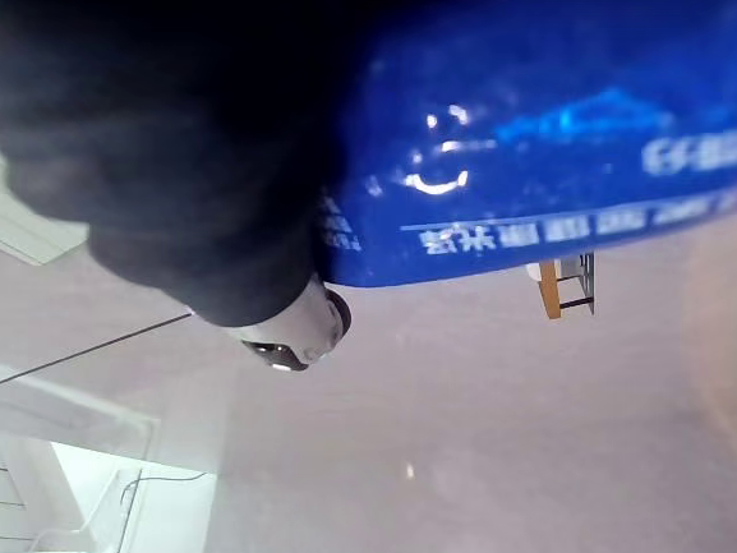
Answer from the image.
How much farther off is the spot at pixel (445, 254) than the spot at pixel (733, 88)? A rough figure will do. 1 inch
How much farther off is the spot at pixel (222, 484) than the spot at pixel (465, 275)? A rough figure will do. 37 inches
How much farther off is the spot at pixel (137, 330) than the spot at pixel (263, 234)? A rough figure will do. 15 inches
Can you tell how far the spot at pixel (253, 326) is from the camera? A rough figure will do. 3 inches
